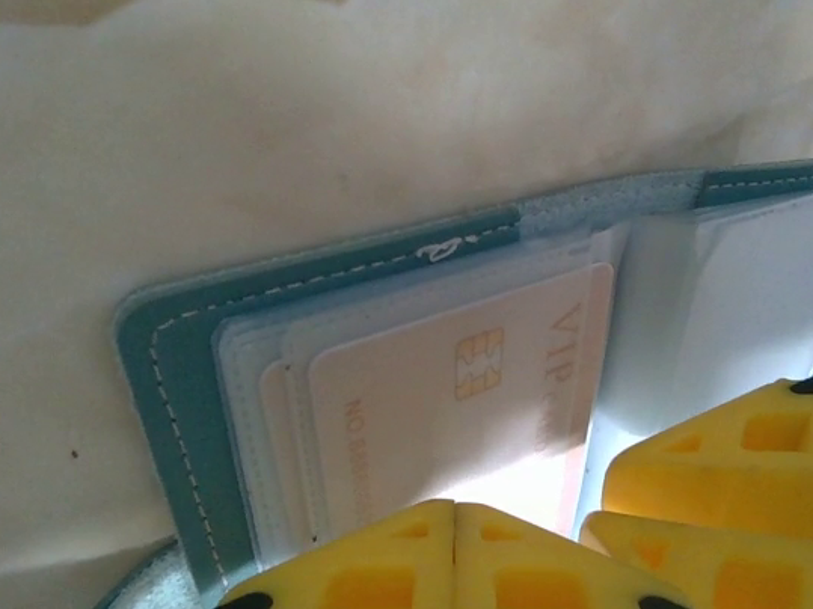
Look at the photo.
Align with the card holder near (207, 347): left or right? Tell me briefly.
Answer:
Relative to the end effector, the card holder near (207, 347) falls on the left.
How far away does the card holder near (207, 347) sit from the point where this was shot? Tell me briefly.
Answer:
Seen from the camera, the card holder near (207, 347) lies at a depth of 7.1 cm.
Is the gripper pointing at the white credit card near (462, 404) tightly enough, meaning within 0.7 cm?
Answer:
No
Does the TCP fall short of the white credit card near (462, 404) after 2.3 cm along its heading?
Answer:
No
